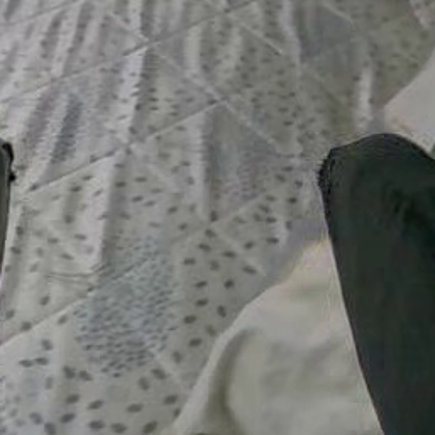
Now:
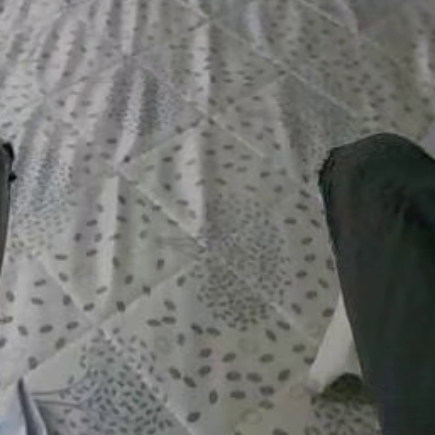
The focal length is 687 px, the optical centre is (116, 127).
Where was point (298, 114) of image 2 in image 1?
[220, 147]
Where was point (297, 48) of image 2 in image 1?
[232, 76]
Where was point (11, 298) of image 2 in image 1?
out of view
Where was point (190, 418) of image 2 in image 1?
out of view
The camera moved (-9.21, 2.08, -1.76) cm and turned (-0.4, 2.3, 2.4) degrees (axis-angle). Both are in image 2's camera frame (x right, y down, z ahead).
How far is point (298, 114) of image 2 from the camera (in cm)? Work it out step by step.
Same point in image 1: (220, 147)
Lens distortion: small
Corrected for the turn = (220, 147) rotated by (0.4, -2.3, -2.4) degrees = (193, 138)
Disparity in x = 193 − 298 = -105 px
Pixels from centre = 193 − 116 = 77 px
Depth = (focal length × move right − pixels from centre × move ahead) ÷ disparity = (687 × (-9.21) − 77 × (-1.76)) ÷ (-105) = (-6327.27 − (-135.52)) ÷ (-105) = -6191.75 ÷ (-105) = 59.0 cm
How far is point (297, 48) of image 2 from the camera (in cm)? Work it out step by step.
Same point in image 1: (232, 76)
Lens distortion: small
Corrected for the turn = (232, 76) rotated by (0.4, -2.3, -2.4) degrees = (202, 67)
Disparity in x = 202 − 297 = -95 px
Pixels from centre = 202 − 116 = 86 px
Depth = (focal length × move right − pixels from centre × move ahead) ÷ disparity = (687 × (-9.21) − 86 × (-1.76)) ÷ (-95) = (-6327.27 − (-151.36)) ÷ (-95) = -6175.91 ÷ (-95) = 65.0 cm
